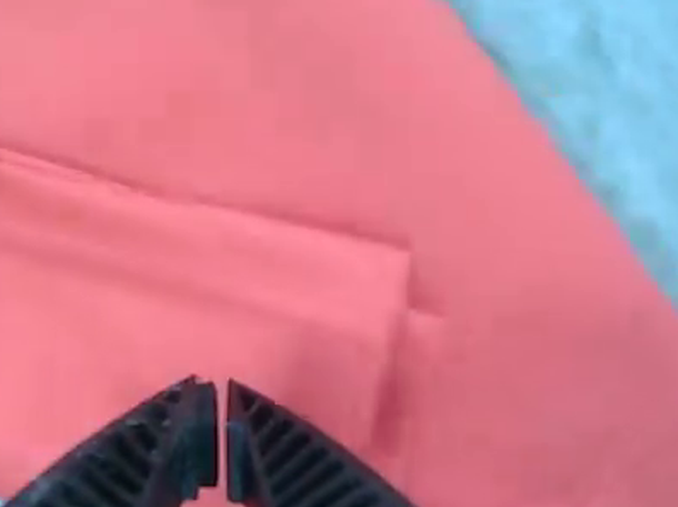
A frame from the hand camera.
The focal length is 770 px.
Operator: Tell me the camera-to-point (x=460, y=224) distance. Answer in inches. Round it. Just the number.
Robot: 6
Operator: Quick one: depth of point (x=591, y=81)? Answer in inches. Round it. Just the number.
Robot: 6
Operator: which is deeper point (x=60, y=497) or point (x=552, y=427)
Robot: point (x=552, y=427)
